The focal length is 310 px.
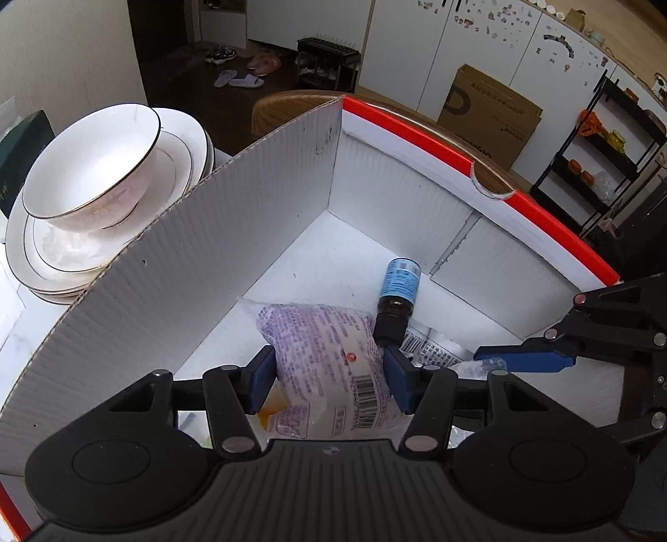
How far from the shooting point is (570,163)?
1.142 m

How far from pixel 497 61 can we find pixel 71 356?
169.3cm

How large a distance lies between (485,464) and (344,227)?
0.217 m

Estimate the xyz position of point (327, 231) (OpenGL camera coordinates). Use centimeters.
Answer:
(-0.2, 3.7, -24.7)

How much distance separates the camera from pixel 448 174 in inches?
6.36

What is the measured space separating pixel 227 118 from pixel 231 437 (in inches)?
69.98

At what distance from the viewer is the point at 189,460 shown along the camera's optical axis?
0.051m

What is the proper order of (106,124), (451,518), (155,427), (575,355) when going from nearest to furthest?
(451,518) < (155,427) < (575,355) < (106,124)

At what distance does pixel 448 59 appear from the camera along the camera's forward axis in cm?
120.5

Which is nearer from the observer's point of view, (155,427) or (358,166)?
(155,427)

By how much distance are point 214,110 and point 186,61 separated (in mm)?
951

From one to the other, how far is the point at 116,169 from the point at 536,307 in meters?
0.323

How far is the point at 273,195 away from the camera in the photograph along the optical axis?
172mm

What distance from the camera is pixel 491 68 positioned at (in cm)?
110.7

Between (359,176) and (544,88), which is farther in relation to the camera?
(544,88)

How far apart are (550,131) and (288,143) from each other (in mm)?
1609

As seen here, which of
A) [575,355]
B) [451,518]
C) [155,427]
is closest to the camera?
[451,518]

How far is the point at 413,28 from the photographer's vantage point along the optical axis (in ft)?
3.849

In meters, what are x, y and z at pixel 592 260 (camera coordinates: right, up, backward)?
(0.153, 0.011, -0.135)

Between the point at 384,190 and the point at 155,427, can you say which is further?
the point at 384,190

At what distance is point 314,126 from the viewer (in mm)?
164

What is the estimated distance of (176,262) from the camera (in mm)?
130

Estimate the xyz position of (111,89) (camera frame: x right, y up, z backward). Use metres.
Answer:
(-0.753, 0.649, -0.728)
